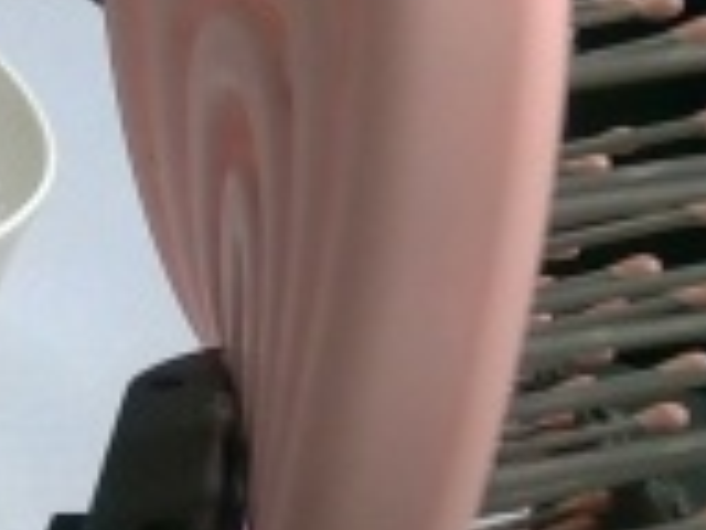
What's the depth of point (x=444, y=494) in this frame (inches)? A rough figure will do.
It's roughly 2 inches from the lens.
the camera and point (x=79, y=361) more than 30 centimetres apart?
Yes
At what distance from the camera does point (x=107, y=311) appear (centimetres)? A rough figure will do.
Maybe 40 centimetres.
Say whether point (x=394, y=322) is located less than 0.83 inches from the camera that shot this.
No
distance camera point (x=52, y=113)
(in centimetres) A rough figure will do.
Roughly 50 centimetres.
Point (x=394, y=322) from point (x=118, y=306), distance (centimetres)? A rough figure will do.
Close to 36 centimetres.
